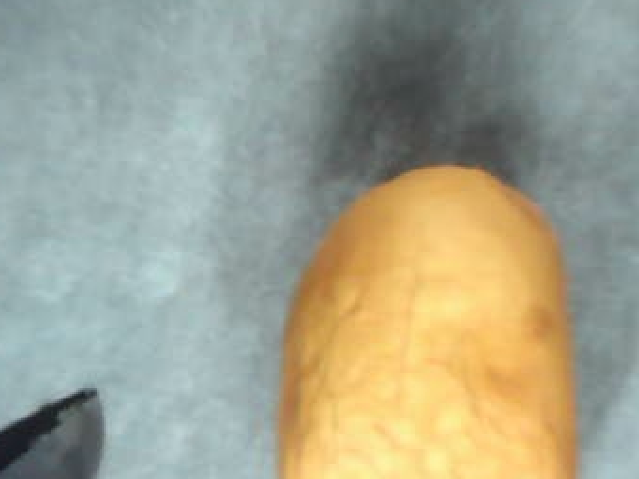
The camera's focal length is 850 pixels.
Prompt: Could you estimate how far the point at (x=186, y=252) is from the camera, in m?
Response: 0.197 m.

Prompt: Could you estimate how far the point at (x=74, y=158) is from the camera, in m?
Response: 0.199 m.

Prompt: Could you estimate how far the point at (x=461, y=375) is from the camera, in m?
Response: 0.130 m.

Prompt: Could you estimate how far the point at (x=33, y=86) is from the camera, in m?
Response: 0.199 m.

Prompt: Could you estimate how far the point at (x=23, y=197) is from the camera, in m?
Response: 0.202 m.

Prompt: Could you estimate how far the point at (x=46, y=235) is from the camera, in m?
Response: 0.202 m.

